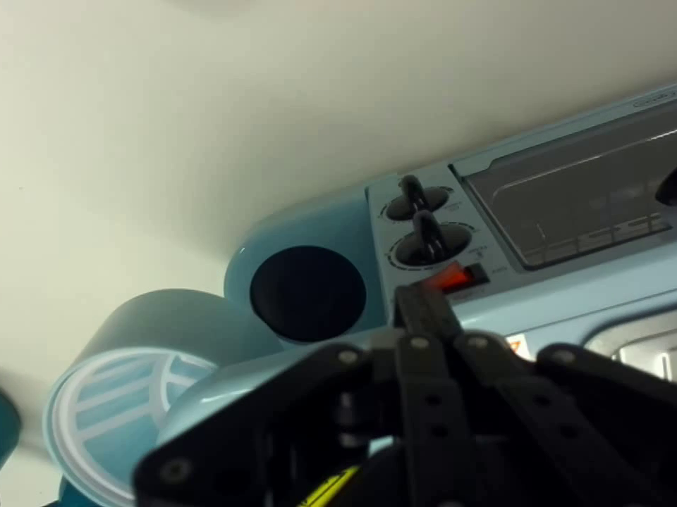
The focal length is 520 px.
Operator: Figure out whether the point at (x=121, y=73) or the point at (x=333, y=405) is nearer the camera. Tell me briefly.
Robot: The point at (x=333, y=405) is nearer the lens.
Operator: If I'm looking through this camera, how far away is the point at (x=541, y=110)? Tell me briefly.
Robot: Somewhere near 0.361 meters.
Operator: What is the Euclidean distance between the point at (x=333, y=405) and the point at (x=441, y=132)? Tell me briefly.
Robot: ~0.290 meters
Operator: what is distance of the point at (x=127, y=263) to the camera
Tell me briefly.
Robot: About 0.416 meters from the camera.
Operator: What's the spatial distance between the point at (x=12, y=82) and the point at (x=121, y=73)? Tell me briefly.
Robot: Around 0.078 meters, point to point.
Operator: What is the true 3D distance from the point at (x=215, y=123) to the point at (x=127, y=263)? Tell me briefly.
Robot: Roughly 0.141 meters in a straight line.
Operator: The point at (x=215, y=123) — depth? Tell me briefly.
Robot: About 0.365 meters.
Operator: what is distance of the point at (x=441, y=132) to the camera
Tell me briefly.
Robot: 0.368 meters from the camera.
